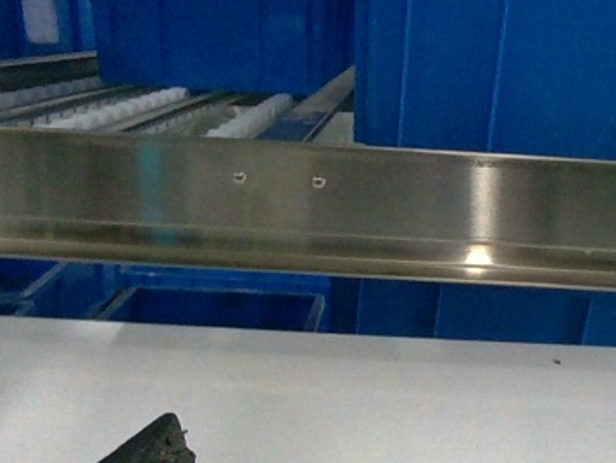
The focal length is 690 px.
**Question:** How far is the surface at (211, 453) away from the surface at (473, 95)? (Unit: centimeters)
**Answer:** About 30.2 cm

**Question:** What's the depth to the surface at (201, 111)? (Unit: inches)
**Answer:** About 35.7 in

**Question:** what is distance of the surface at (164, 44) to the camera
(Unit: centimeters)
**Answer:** About 97.8 cm

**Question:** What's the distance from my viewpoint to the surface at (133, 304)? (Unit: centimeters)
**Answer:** About 117.6 cm

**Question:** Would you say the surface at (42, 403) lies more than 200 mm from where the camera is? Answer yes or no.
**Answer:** Yes

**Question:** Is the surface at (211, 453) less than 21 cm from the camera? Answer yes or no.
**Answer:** No

